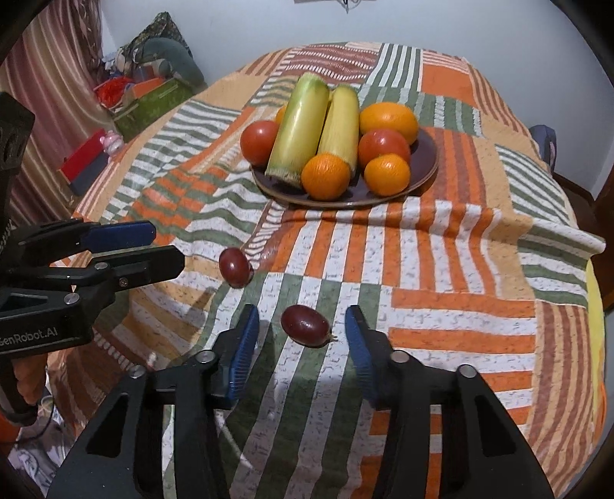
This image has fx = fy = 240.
The camera's distance to the surface at [418, 247] comes out to fifteen centimetres.
Measured from the camera, the surface at [202, 339] is thirteen centimetres away.
Seen from the camera, the surface at [179, 142] lies at a depth of thirty-two centimetres.
The depth of the surface at [452, 233] is fifteen centimetres.
Along the camera's viewing axis, the surface at [147, 329] is thirteen centimetres out.
